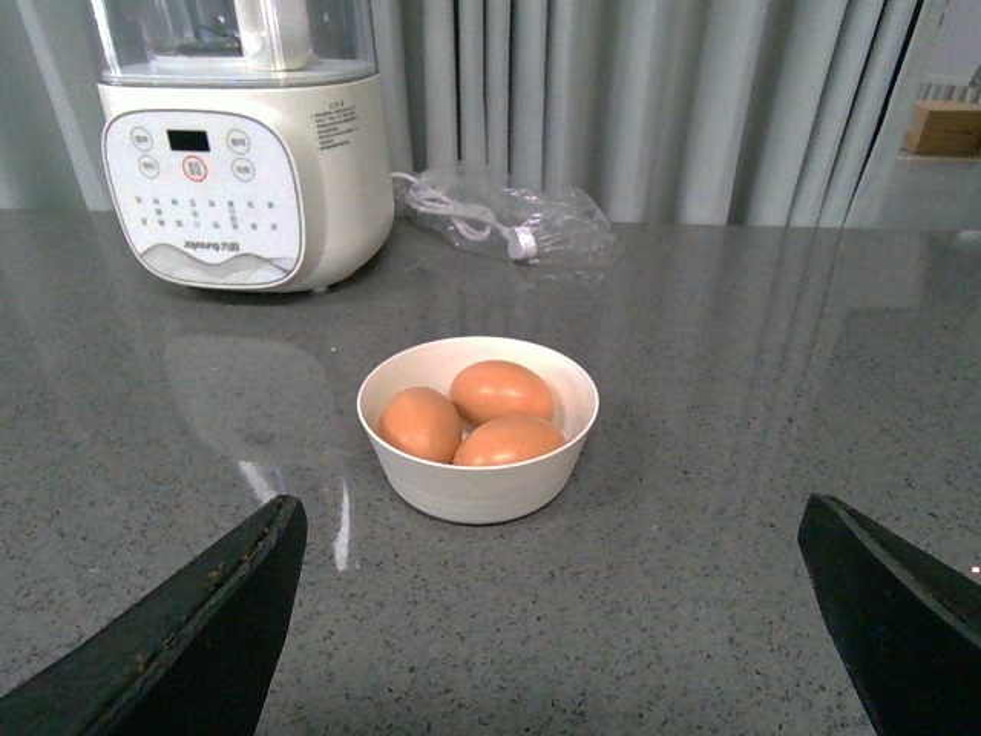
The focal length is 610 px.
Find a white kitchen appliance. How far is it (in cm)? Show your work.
Pixel: (247, 154)
Edges: (103, 153), (384, 130)
Size in the image = sqrt((384 - 103)**2 + (153 - 130)**2) = 282 px
Physical size ~ 21.2 cm
Depth = focal length * physical size / size in the image = 610 * 21.2 / 282 = 45.9 cm
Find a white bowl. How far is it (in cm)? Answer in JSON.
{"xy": [448, 491], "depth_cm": 26.7}
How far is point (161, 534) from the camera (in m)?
0.280
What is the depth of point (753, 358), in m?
0.430
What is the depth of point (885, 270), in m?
0.580
